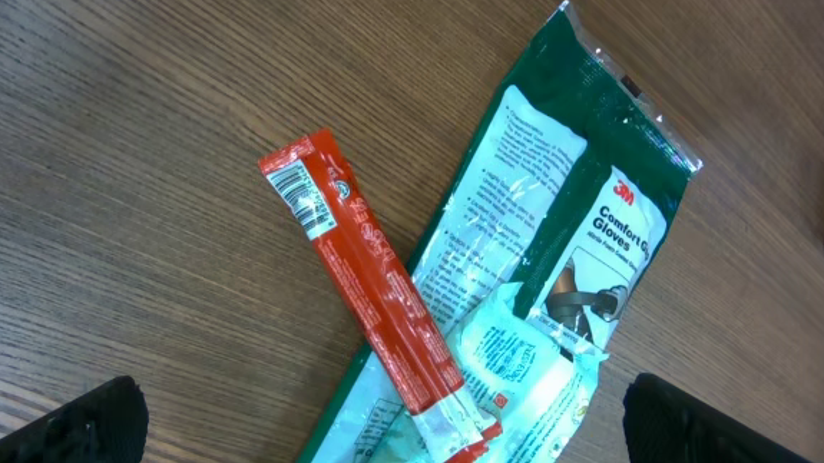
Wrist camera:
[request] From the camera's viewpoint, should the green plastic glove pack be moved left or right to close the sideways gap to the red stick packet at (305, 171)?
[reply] Left.
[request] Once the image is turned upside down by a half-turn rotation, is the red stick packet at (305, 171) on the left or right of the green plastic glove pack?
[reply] Right.
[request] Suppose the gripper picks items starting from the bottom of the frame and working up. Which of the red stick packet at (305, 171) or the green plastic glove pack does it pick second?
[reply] The red stick packet.
